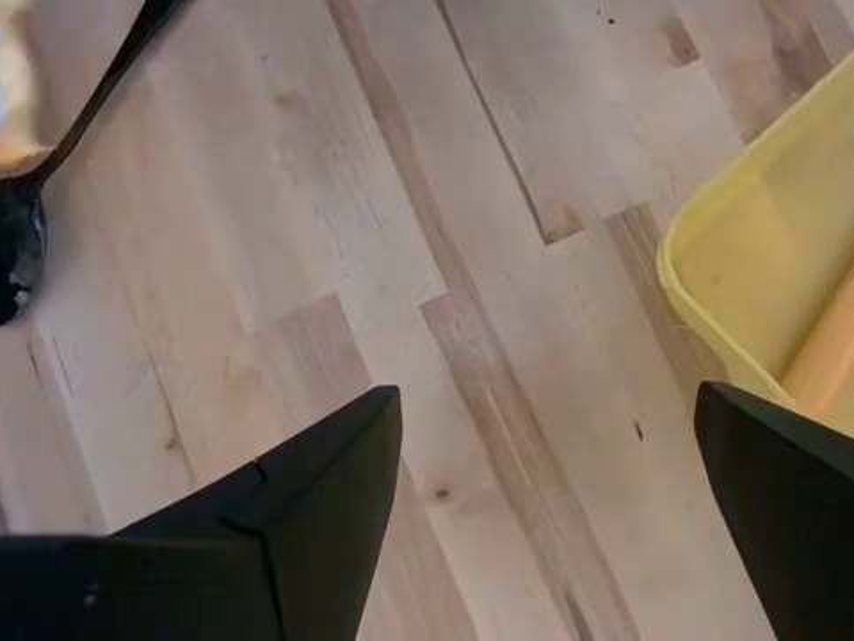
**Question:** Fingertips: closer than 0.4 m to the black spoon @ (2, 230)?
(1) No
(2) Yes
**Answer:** 2

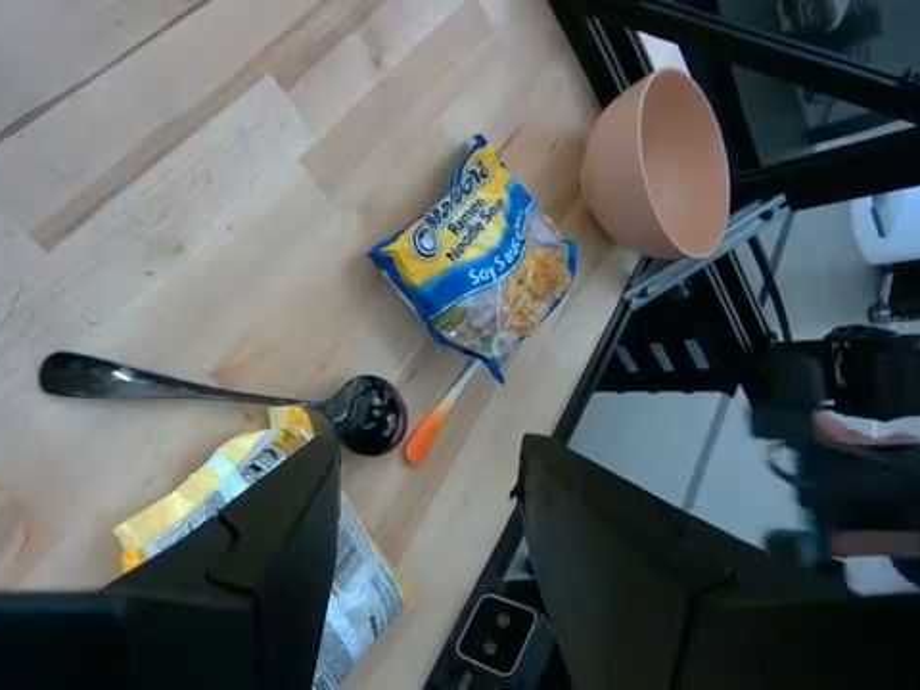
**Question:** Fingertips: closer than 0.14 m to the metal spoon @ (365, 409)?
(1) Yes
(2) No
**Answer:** 2

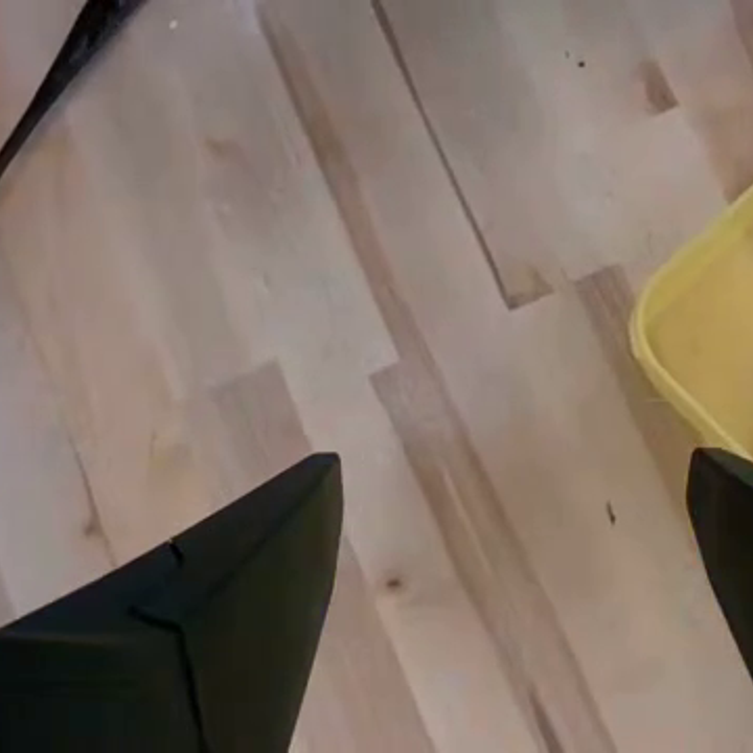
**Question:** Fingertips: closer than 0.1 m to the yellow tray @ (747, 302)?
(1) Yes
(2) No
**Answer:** 2

